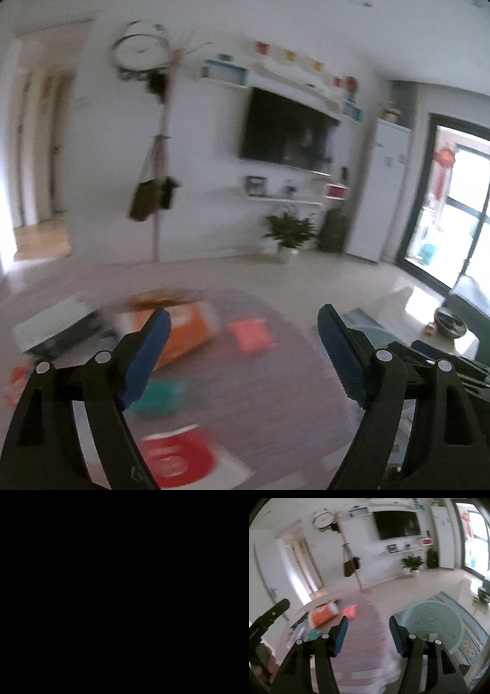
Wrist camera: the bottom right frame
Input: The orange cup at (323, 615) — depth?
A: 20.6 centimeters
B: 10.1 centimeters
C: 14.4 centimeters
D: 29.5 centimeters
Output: D
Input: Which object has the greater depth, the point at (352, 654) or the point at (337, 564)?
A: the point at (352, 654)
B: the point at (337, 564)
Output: B
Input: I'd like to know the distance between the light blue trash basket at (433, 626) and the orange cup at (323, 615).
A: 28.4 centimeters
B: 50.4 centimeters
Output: B
